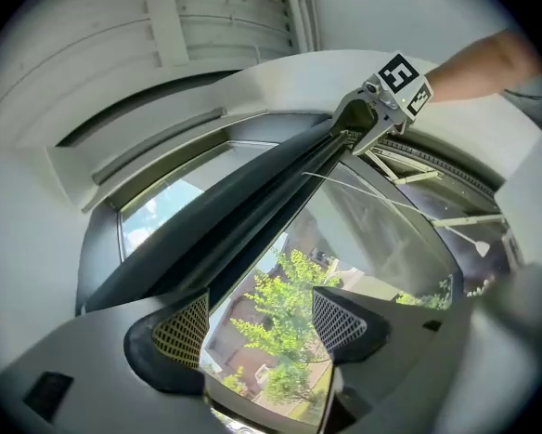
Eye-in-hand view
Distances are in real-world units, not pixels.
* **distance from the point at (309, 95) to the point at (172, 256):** 0.615 metres.
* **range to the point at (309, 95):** 0.414 metres.
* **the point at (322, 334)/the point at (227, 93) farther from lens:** The point at (227, 93).
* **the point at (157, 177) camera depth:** 0.560 metres.
